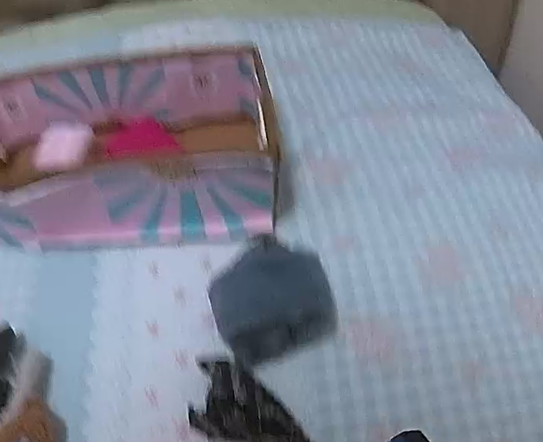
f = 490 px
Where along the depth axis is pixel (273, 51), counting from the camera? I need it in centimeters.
Approx. 66.8 cm
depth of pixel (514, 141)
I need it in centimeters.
Approx. 55.9 cm
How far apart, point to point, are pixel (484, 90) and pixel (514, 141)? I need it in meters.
Approx. 0.108 m
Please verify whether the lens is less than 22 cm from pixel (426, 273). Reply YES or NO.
NO
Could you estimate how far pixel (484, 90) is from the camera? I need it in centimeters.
Approx. 63.0 cm
